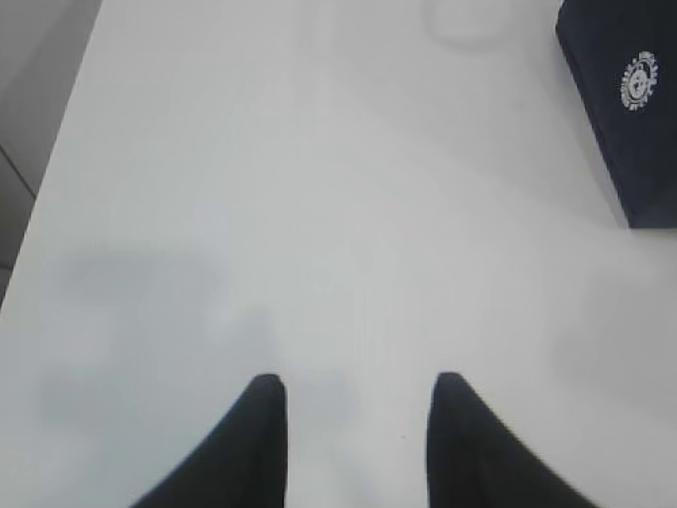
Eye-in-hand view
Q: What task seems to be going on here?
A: Unclear; perhaps about to reach for something on the table.
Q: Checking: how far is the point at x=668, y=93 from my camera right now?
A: 37.7cm
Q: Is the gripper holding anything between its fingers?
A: No, nothing.
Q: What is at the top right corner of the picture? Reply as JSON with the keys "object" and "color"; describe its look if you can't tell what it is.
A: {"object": "flat-sided item with a round white emblem, partly out of view", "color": "dark navy"}
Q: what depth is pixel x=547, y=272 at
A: 41.0cm
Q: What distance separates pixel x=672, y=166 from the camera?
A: 37.7cm
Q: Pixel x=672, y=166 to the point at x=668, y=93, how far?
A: 4.1cm
